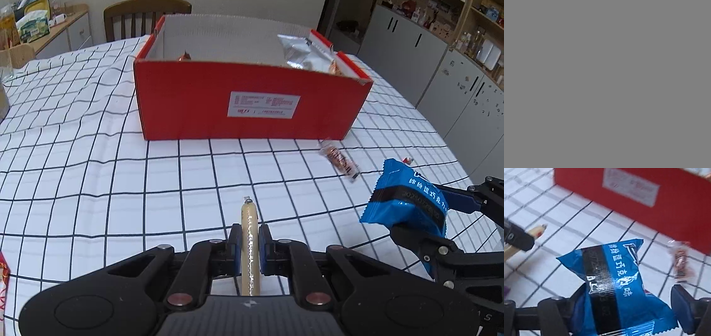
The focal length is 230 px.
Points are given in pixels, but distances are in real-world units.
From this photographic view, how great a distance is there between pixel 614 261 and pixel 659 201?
0.588ft

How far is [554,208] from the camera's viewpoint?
1.111ft

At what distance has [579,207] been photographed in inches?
13.65

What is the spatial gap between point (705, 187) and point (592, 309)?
0.20 metres

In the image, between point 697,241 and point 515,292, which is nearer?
point 515,292

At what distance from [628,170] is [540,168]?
21.6 centimetres

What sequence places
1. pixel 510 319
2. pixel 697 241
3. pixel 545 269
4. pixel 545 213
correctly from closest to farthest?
pixel 510 319 → pixel 545 269 → pixel 697 241 → pixel 545 213

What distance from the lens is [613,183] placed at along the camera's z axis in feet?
1.01

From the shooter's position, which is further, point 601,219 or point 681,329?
point 601,219

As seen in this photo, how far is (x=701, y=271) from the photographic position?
0.932 ft

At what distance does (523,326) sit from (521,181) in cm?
34.8

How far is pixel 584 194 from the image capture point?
1.158 feet

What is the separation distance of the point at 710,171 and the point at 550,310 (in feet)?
0.95

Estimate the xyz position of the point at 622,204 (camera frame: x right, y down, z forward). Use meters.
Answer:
(0.021, -0.067, 0.326)

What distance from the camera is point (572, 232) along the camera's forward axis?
1.011ft

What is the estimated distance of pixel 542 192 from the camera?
36.5 cm

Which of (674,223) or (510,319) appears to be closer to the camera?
(510,319)

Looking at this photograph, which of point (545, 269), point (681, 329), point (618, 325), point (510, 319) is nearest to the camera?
point (510, 319)

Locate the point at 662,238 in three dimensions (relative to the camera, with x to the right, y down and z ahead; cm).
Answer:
(7.7, -1.9, 31.9)

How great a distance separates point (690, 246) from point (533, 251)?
0.681 ft

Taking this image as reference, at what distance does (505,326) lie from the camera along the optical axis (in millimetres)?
76

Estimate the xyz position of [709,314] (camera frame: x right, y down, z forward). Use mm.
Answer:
(37, 24, 79)

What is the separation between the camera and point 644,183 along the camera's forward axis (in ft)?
0.92
